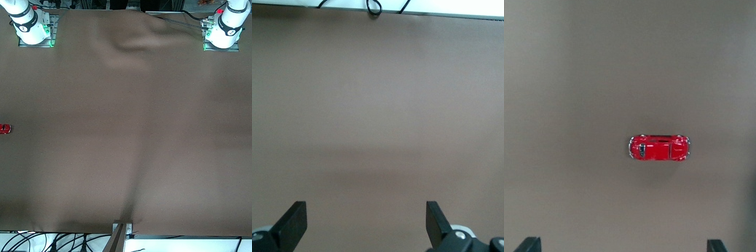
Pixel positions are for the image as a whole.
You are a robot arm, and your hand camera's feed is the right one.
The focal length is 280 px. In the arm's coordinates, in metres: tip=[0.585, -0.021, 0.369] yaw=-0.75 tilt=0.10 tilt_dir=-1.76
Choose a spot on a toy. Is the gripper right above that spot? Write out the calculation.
Toy: pixel (659, 148)
Where the gripper would land: (625, 133)
Offset right in the image ≈ 0.059 m
Offset up in the image ≈ -0.021 m
Image right, in the arm's axes = (cos(yaw), sin(yaw)) = (cos(-0.75), sin(-0.75)) = (0.732, -0.682)
Image up, in the arm's axes = (-sin(yaw), cos(yaw)) = (0.682, 0.732)
Move = offset right * image right + offset up * image up = 0.059 * (0.732, -0.682) + (-0.021) * (0.682, 0.732) = (0.029, -0.056) m
New position = tip + move = (0.585, -0.021) + (0.029, -0.056) = (0.614, -0.077) m
Distance to move = sqrt(0.029^2 + (-0.056)^2) = 0.063 m
Lined up (within 0.02 m)? 0.063 >= 0.02, so no
